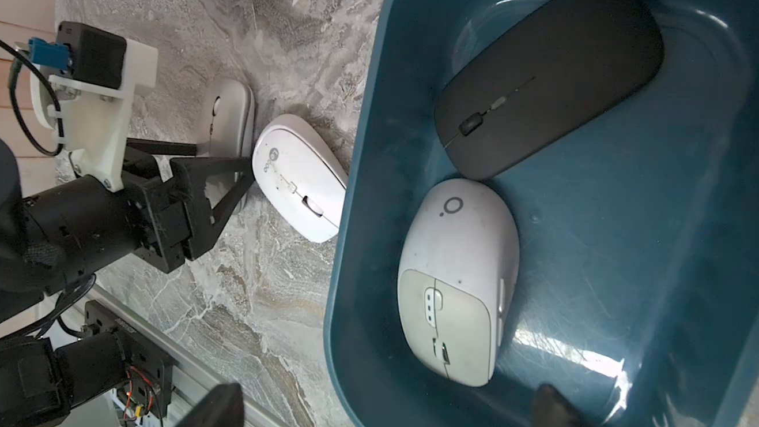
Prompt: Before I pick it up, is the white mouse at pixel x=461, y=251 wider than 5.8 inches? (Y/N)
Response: N

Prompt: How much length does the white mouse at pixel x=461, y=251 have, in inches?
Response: 4.1

